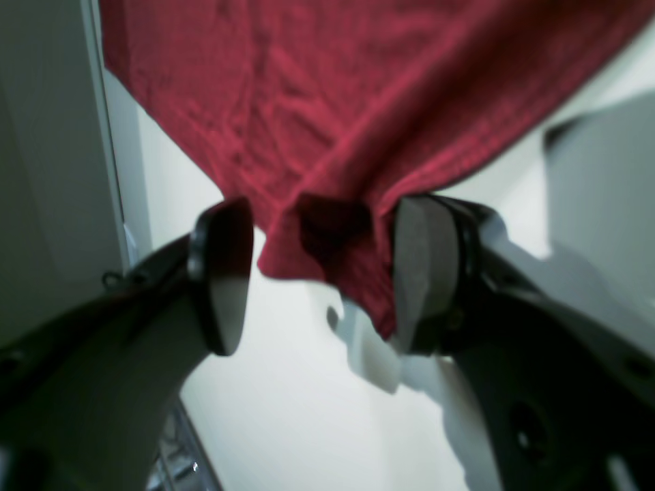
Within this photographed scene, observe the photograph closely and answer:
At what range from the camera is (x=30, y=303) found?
0.625m

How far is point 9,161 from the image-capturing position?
523mm

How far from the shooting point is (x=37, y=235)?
58.7cm

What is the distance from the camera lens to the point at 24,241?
1.904 feet
